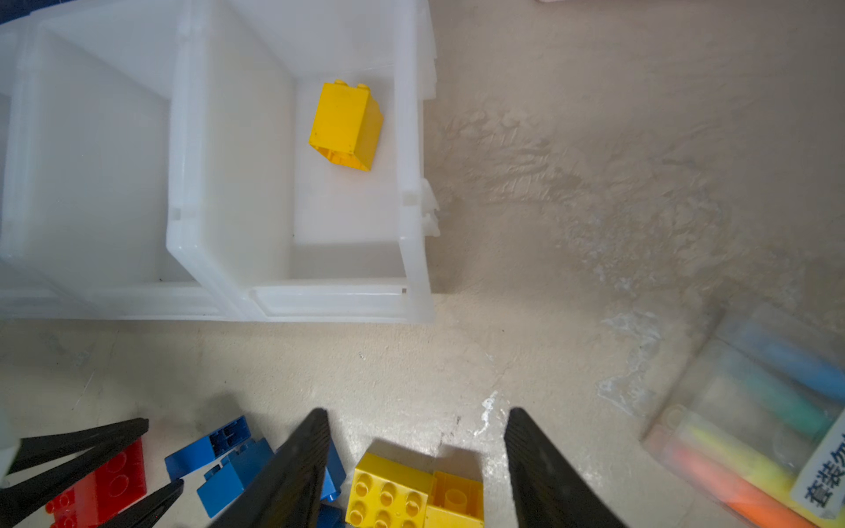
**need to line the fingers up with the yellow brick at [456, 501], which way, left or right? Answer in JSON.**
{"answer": "right"}

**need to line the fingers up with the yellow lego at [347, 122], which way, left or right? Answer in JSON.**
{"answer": "left"}

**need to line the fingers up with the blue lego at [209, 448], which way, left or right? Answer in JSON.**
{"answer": "left"}

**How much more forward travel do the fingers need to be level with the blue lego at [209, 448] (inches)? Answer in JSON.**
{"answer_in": 2.5}

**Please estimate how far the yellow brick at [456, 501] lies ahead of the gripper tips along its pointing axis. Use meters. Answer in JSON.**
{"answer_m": 0.035}

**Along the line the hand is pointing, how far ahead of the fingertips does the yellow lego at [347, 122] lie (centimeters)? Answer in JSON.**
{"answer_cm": 13.9}

